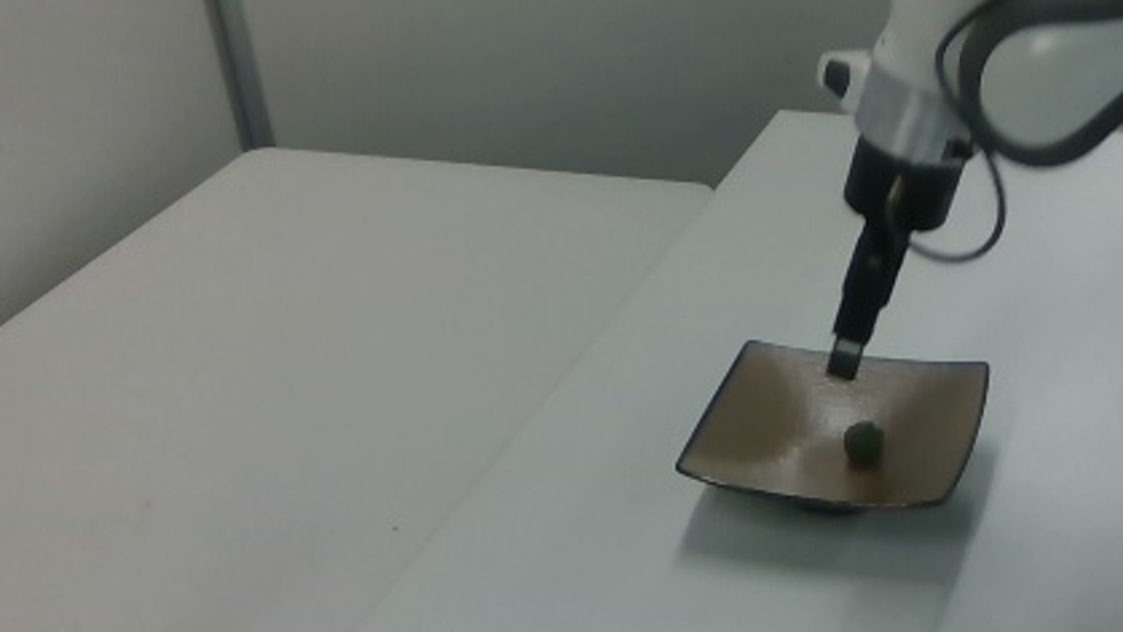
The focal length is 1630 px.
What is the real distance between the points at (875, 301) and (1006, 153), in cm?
16.7
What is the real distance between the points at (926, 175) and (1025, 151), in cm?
14.4
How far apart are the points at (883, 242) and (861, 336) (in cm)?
6.5
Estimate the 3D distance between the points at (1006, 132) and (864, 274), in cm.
17.8
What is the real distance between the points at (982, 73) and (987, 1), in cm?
9.3
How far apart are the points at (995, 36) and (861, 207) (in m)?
0.199
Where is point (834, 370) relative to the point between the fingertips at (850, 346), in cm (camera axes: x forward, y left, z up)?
-4.9, 1.6, -2.3
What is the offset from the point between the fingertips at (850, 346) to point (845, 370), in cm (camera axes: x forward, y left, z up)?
-5.2, 0.9, -2.4
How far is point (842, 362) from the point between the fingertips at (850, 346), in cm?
5.9
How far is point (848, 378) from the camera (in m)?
1.171
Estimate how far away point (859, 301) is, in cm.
111.0
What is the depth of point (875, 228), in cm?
111.3
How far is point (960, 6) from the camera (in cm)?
100.7
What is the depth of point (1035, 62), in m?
0.917
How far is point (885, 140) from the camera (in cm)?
107.2
